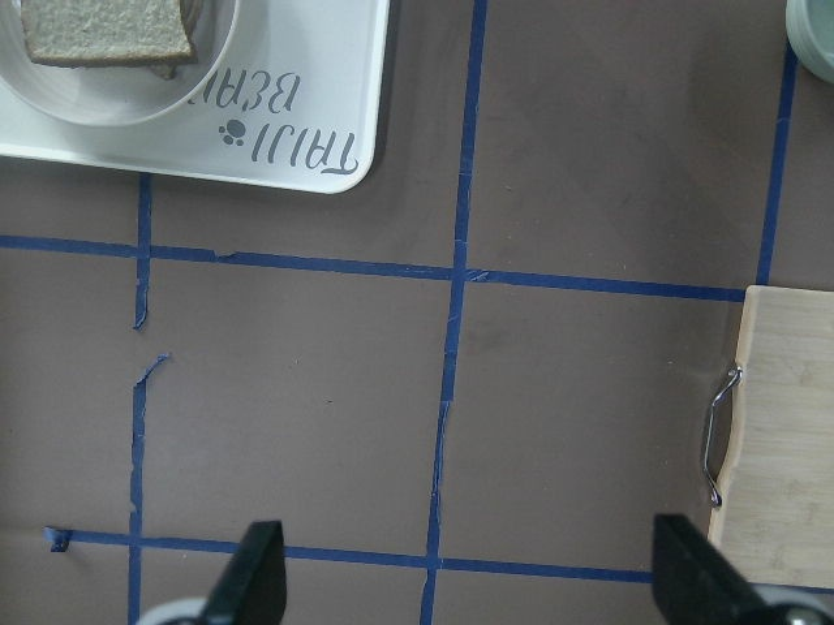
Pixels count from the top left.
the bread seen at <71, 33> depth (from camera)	16 inches
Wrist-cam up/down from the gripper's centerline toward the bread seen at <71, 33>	up
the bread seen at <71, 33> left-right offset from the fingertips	left: 10 inches
